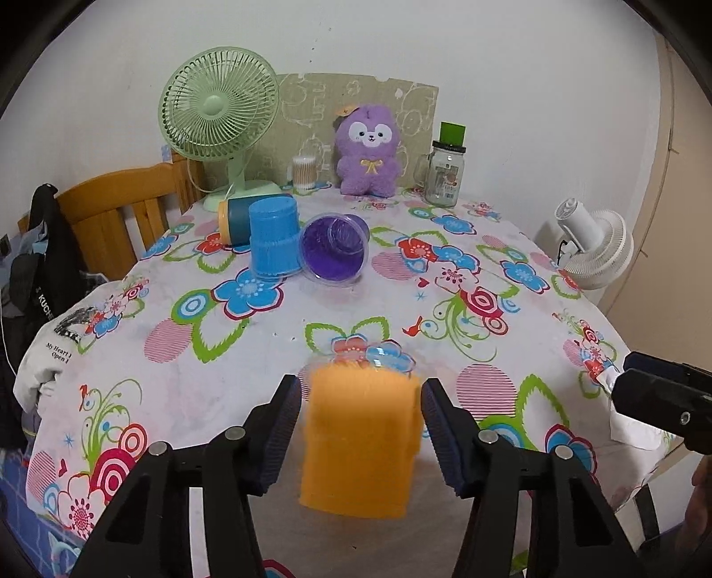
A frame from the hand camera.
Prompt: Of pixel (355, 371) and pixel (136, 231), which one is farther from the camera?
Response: Pixel (136, 231).

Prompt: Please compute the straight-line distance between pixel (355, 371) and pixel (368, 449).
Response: My estimate is 0.038 meters.

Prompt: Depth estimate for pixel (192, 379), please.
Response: It's about 0.190 meters away.

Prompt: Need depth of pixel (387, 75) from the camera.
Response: 0.455 meters or so.

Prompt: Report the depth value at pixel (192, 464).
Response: Roughly 0.063 meters from the viewpoint.

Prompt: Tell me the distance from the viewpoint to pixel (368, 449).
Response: I'd say 0.112 meters.

